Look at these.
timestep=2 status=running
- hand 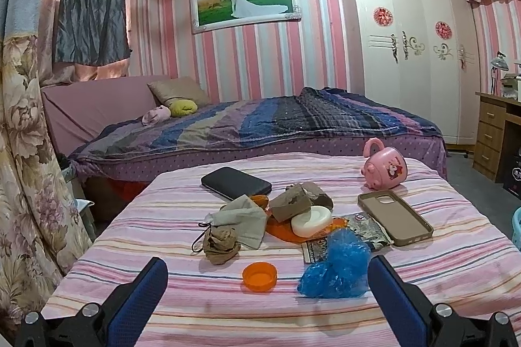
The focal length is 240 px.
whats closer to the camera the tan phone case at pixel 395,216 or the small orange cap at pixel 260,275 the small orange cap
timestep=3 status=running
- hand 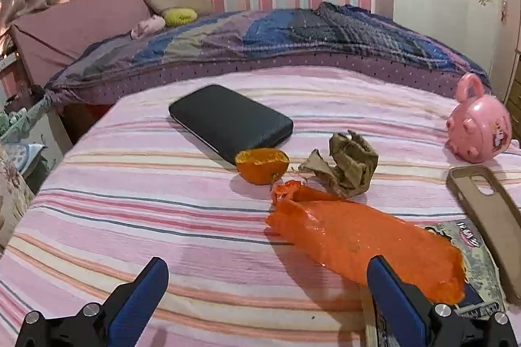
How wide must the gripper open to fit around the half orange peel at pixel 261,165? 4.3 centimeters
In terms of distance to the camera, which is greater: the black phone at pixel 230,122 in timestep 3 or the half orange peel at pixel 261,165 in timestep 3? the black phone
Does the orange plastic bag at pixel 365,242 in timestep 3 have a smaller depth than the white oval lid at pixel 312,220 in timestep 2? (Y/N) Y
